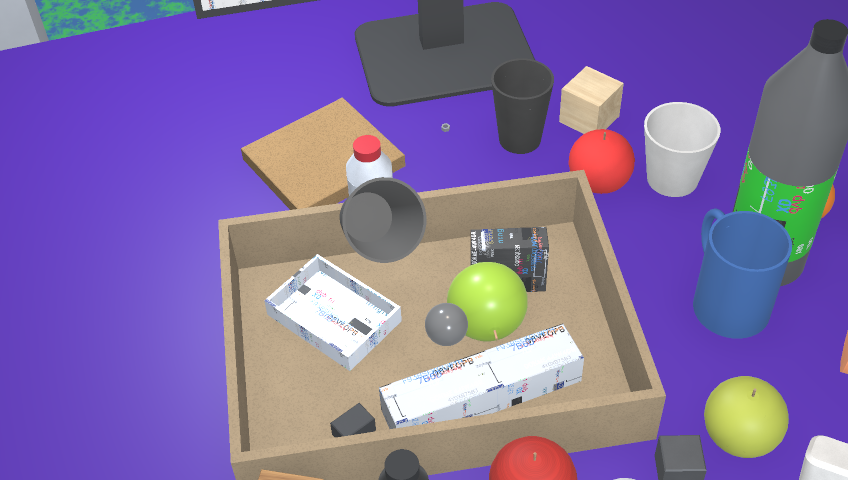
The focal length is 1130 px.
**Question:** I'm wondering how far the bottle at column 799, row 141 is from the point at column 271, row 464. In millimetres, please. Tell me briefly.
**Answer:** I get 573 millimetres.

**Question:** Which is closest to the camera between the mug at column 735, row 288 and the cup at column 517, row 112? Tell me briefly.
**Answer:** It looks like the mug is nearer.

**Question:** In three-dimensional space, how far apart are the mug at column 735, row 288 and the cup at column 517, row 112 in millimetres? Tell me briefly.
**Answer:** About 337 millimetres, straight-line.

